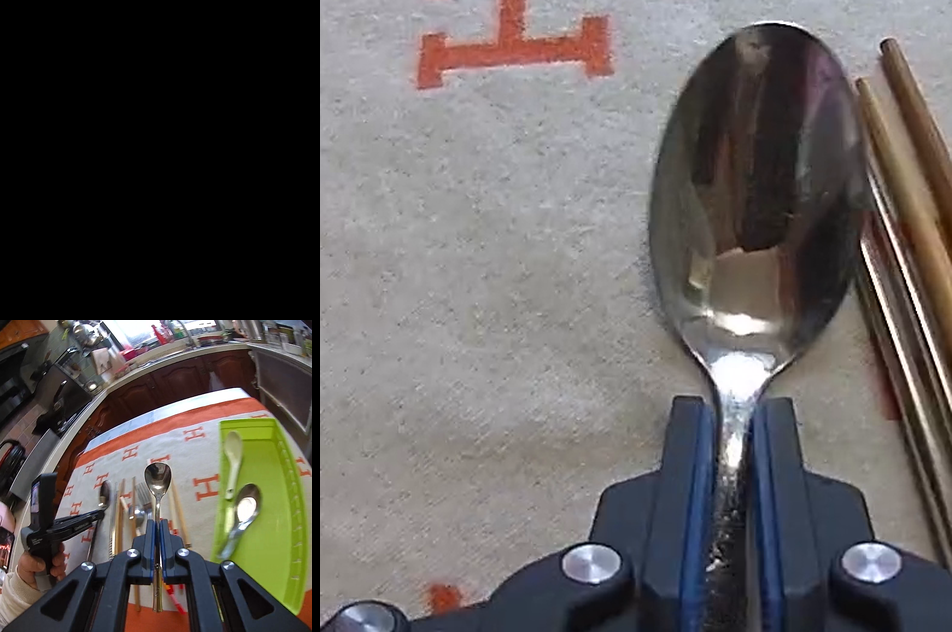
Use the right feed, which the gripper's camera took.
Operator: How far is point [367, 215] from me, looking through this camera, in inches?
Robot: About 5.9 inches
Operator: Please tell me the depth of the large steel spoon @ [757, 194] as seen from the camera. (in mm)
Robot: About 119 millimetres
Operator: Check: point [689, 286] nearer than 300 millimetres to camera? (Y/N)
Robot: Y
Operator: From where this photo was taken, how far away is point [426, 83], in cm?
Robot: About 15.8 centimetres
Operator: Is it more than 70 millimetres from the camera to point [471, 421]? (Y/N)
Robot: Y
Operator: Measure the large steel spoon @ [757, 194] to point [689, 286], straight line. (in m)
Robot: About 0.020 metres
